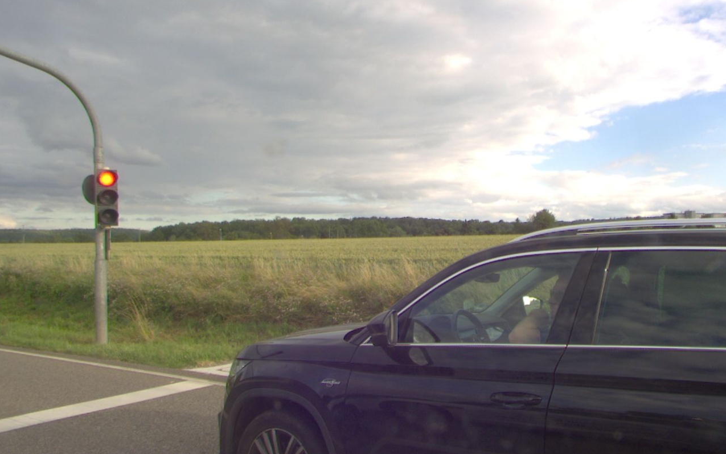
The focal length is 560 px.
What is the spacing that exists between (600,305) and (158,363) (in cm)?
815

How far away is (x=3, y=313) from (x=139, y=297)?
252 inches

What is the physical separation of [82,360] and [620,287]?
9306mm

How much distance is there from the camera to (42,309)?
19.3m

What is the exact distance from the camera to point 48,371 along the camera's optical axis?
8437 millimetres

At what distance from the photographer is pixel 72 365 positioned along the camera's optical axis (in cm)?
884

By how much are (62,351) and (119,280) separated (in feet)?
23.7

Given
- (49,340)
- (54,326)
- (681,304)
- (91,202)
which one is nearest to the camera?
(681,304)

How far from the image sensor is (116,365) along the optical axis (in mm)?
8813

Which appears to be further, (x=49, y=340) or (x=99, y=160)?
(x=99, y=160)

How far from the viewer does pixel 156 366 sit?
8.69 metres

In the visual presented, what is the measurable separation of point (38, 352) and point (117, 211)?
9.93ft

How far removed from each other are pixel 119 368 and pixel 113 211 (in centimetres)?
438

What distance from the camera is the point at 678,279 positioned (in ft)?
7.20

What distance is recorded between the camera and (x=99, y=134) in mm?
12146

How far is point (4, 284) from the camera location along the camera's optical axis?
72.5 feet

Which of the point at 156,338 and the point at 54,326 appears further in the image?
the point at 54,326

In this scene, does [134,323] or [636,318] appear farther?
[134,323]

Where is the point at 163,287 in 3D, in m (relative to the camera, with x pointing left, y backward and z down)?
(5.52, -16.05, 1.68)

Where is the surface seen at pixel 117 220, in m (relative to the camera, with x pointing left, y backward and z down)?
(4.99, -11.97, -0.09)

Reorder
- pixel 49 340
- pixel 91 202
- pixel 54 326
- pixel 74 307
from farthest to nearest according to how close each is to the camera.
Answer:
pixel 74 307 → pixel 54 326 → pixel 91 202 → pixel 49 340

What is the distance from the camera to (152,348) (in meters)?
10.2

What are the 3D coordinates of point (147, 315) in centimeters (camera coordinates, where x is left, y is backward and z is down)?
(589, -1584, 238)
